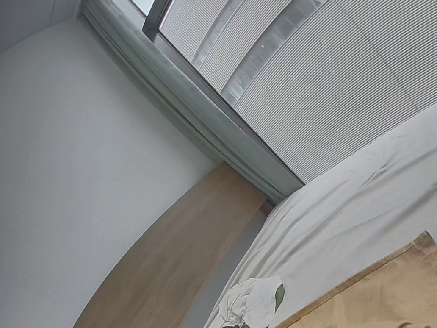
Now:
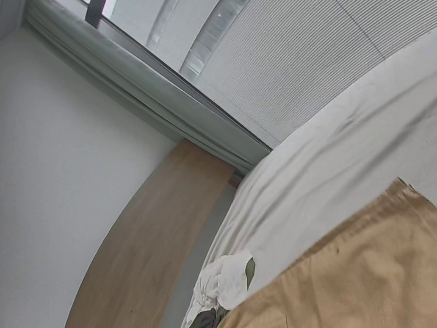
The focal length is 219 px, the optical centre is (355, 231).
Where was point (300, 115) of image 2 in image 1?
[334, 155]
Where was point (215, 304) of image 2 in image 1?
[240, 321]
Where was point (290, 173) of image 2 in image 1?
[324, 210]
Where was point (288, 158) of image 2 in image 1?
[321, 196]
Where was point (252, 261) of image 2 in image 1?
[282, 287]
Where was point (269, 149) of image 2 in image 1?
[301, 183]
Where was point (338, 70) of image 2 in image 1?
[374, 119]
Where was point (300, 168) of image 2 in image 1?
[334, 208]
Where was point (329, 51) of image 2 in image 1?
[366, 100]
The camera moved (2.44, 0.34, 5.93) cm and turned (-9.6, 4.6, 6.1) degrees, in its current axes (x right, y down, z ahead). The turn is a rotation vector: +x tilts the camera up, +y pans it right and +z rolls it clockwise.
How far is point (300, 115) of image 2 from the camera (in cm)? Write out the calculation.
Same point in image 1: (334, 155)
Lens distortion: too large to triangulate
Depth ≈ 109.7 cm
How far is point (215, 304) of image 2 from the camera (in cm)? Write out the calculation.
Same point in image 1: (240, 321)
Lens distortion: too large to triangulate
Depth ≈ 52.3 cm
